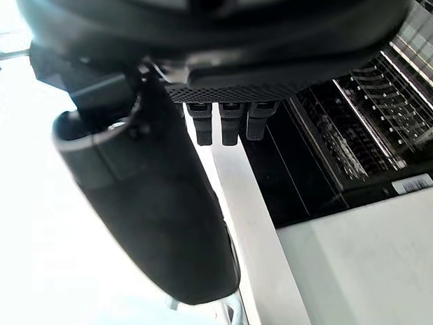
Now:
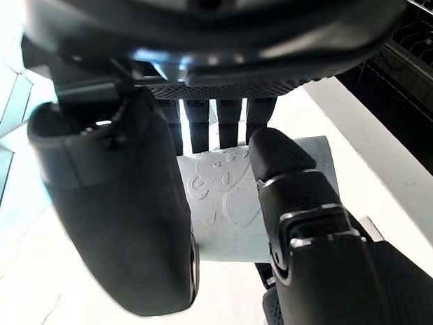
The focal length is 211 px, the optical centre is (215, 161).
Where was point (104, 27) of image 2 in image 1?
on the gripper
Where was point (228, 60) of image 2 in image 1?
on the gripper
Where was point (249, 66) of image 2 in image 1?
on the gripper
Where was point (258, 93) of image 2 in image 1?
on the gripper
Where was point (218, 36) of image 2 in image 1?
on the gripper
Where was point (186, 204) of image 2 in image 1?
on the gripper
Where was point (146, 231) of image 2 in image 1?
on the gripper
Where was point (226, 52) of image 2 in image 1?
on the gripper
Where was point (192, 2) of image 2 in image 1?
on the gripper
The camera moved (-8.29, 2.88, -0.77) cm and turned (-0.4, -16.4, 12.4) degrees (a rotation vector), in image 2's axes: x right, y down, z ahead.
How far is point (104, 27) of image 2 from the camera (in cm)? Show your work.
Match in image 1: it moves with the camera, so can't triangulate
Estimated depth ~ 4.5 cm
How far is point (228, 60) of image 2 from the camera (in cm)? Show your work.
Match in image 1: it moves with the camera, so can't triangulate
Estimated depth ~ 5.3 cm
